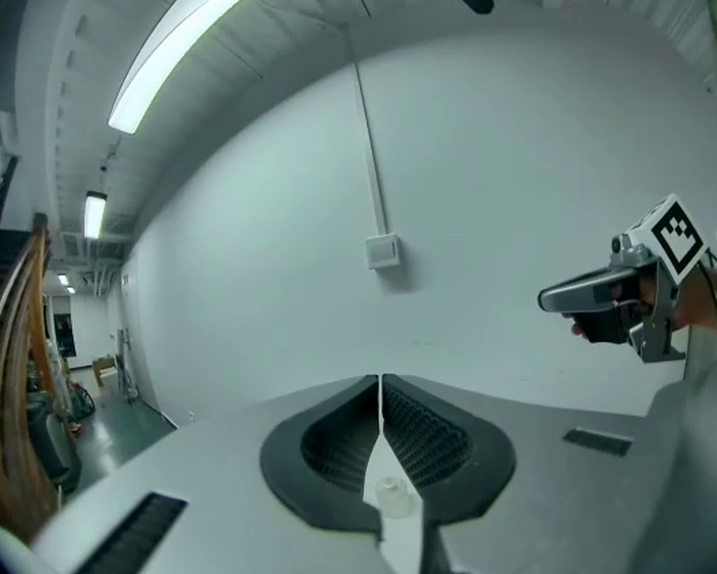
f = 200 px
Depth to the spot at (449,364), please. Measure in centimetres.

Approximately 52.0 centimeters

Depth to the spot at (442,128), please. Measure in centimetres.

Approximately 49.8 centimeters

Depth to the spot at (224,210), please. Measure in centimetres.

Approximately 93.2 centimeters

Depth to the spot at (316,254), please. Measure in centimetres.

Approximately 68.8 centimeters

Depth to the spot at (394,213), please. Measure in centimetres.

Approximately 57.1 centimeters

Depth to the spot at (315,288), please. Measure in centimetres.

Approximately 69.5 centimeters

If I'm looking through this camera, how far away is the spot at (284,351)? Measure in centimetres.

Approximately 77.3 centimeters

